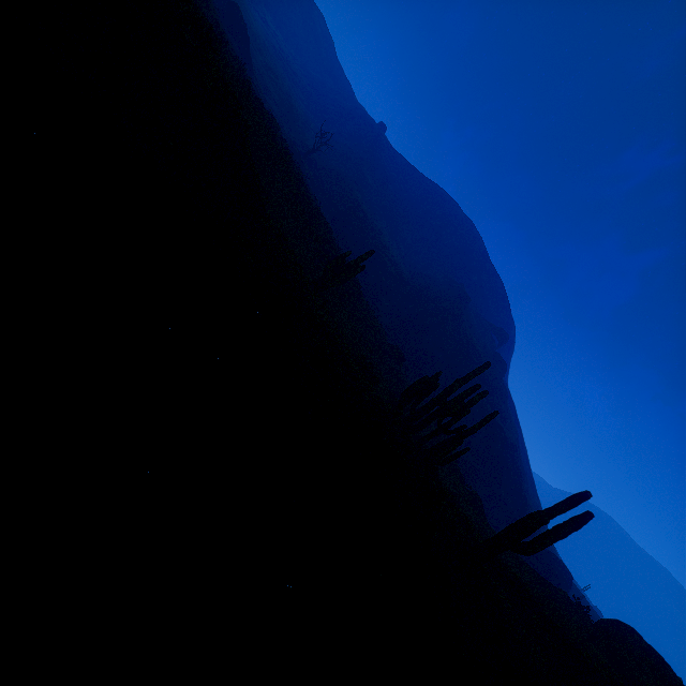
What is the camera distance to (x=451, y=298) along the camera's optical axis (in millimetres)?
62031

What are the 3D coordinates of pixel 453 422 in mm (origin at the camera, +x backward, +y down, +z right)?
(-14836, 3454, 4798)

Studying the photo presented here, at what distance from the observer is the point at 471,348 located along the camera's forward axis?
186 ft

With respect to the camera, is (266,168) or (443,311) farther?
(443,311)

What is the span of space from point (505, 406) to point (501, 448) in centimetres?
1333

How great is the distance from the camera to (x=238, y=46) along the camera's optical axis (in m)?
42.3

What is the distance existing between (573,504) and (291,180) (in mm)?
23940

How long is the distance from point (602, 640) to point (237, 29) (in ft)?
206

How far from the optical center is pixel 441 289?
63156mm

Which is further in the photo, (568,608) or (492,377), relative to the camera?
(492,377)

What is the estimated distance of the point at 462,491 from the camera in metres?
24.9

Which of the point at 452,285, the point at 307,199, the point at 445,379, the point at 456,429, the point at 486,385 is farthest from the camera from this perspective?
the point at 452,285

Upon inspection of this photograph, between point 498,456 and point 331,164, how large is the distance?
55.5m

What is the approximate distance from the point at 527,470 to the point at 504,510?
28476 millimetres

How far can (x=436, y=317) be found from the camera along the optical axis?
182ft

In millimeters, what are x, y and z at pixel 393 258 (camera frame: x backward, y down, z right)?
(-60844, -14926, 9031)

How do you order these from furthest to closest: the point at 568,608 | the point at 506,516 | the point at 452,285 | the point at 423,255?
the point at 423,255, the point at 452,285, the point at 506,516, the point at 568,608

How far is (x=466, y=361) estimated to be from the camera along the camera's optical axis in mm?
53750

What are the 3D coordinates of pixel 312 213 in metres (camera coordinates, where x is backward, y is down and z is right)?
(-26.81, -10.10, -2.39)

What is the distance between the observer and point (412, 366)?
45.6 m

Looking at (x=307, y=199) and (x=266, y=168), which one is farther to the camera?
(x=307, y=199)

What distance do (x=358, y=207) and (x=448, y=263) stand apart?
1180 inches

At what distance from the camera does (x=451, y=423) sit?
48.7ft
